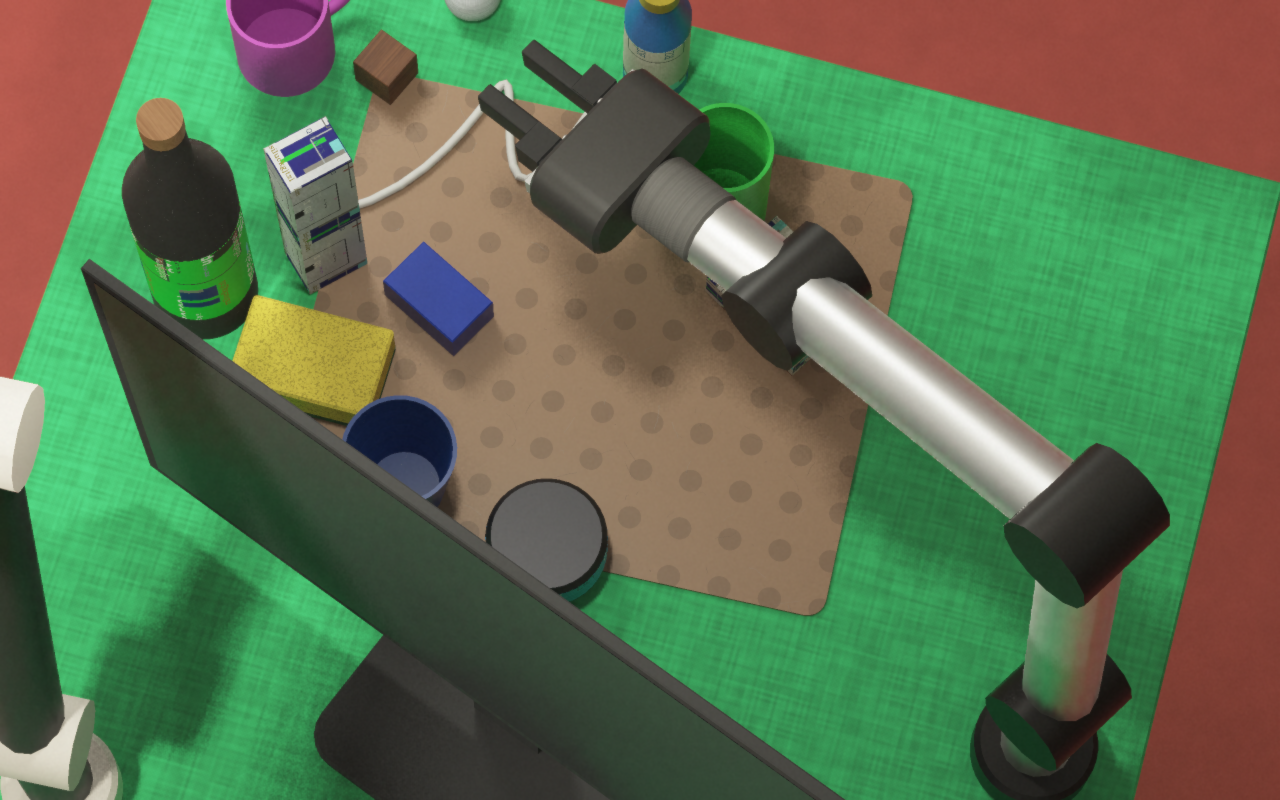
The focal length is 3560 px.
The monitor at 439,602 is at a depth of 2.20 meters.
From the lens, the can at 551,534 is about 2.46 meters away.
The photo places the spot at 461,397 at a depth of 2.53 meters.
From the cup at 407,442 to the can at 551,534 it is 0.13 meters.
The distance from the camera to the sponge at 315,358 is 2.51 meters.
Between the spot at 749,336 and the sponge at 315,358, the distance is 0.39 meters.
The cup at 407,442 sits 2.50 meters from the camera.
